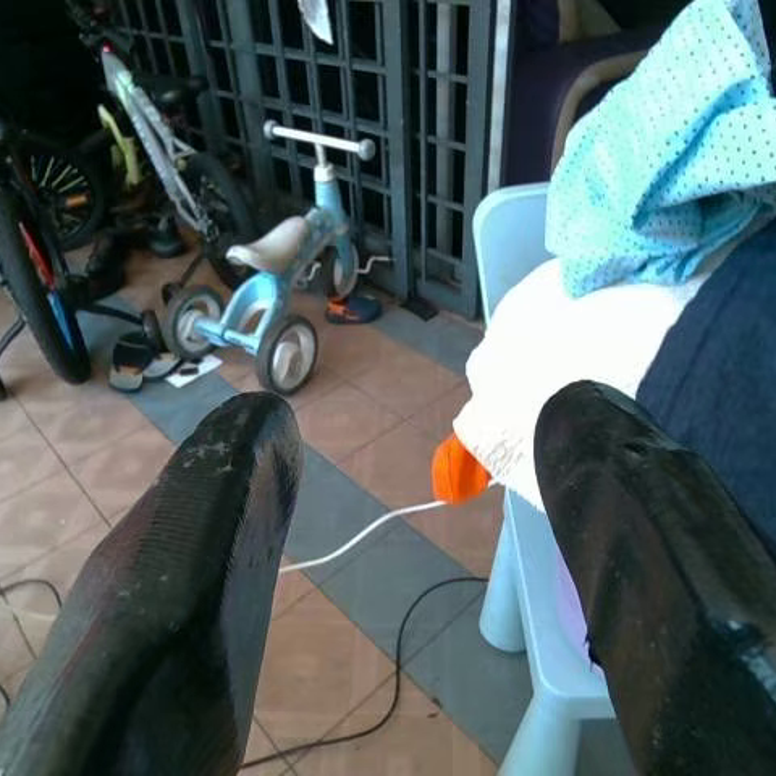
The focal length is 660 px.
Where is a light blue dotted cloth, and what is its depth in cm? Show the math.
Pixel: (686, 152)
Opposite edges: (564, 283), (769, 68)
Size in pixels = √((769 - 564)² + (283 - 68)²) = 297 px
True size ≈ 15.1 cm
Depth = focal length · true size / size in pixels = 660 · 15.1 / 297 = 33.6 cm
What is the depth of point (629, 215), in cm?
35.1
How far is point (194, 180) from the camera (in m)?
1.700
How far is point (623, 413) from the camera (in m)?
0.089
